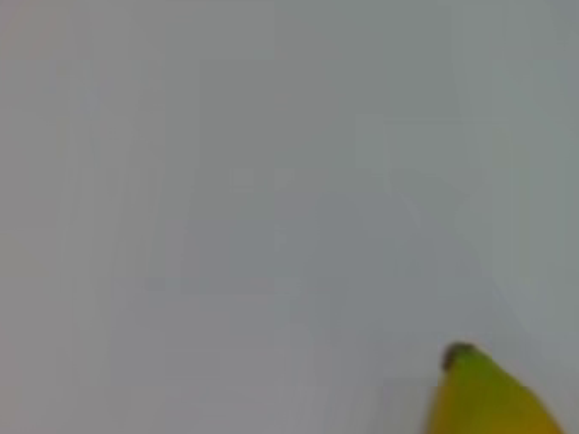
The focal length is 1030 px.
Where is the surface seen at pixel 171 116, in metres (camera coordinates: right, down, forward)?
(-0.035, -0.030, 0.307)

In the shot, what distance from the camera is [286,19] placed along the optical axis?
0.329 meters

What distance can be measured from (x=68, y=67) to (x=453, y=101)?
11.6cm

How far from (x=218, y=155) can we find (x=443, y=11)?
0.093 m

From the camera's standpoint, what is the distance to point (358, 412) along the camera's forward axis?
0.843 feet

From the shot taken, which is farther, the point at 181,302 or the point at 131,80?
the point at 131,80

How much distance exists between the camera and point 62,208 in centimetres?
28.9

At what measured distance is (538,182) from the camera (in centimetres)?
29.6

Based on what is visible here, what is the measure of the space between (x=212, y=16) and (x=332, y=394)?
0.437 feet

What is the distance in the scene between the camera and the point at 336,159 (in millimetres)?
299

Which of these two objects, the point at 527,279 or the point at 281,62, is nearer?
the point at 527,279

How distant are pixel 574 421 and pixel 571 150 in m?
0.085

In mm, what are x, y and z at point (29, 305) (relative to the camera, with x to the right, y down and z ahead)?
(-65, 22, 272)

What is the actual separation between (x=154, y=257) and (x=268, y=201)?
0.035 m

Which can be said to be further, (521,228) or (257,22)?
(257,22)

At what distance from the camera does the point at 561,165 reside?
29.9 centimetres

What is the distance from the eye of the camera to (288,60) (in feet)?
1.049

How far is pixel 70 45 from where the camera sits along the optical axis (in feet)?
1.055

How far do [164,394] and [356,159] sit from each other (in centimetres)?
8.7

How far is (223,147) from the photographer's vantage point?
0.987 feet

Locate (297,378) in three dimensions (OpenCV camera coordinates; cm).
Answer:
(0.2, 4.0, 26.2)
